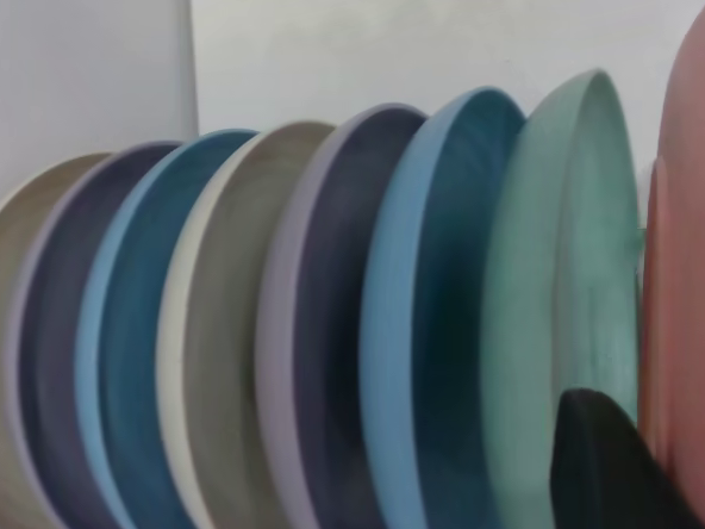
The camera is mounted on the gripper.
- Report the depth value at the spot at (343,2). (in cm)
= 42
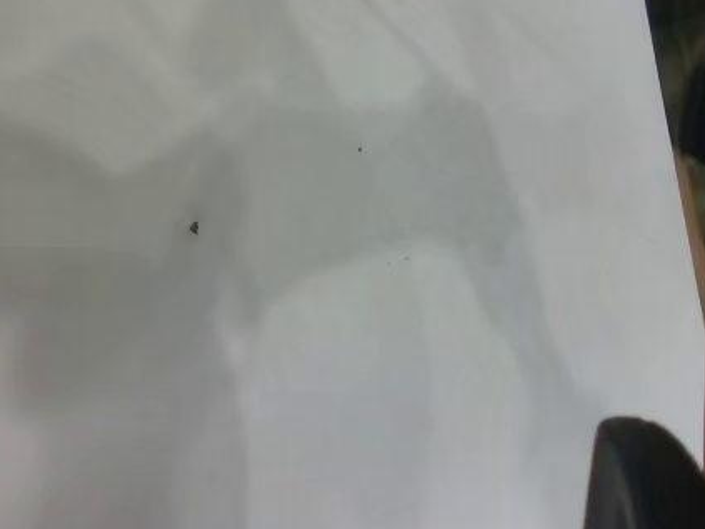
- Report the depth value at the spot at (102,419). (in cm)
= 30
